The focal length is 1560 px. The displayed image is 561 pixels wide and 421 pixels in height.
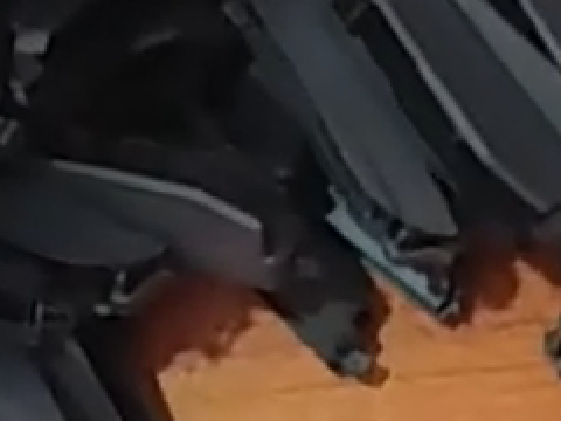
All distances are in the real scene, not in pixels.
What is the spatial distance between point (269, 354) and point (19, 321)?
0.065m

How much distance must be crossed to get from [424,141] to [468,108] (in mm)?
13

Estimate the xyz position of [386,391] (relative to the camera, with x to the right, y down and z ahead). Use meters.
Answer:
(0.024, 0.042, 0.359)

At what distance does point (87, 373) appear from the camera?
0.341 metres

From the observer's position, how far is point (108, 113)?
34.6 centimetres

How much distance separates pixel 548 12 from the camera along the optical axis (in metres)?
0.328

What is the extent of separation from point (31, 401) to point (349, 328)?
0.071 meters

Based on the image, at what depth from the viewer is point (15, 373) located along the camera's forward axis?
33.2 centimetres

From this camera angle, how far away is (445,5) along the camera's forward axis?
0.324 m

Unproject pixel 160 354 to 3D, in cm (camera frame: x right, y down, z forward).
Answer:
(-2.8, 3.4, 37.1)

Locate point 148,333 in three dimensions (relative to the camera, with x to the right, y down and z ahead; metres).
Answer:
(-0.031, 0.029, 0.371)

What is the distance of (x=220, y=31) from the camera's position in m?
0.349

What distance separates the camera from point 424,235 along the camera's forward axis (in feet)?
1.050

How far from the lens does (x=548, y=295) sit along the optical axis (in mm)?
361

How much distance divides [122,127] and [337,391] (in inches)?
3.06

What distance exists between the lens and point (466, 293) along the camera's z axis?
1.190 feet
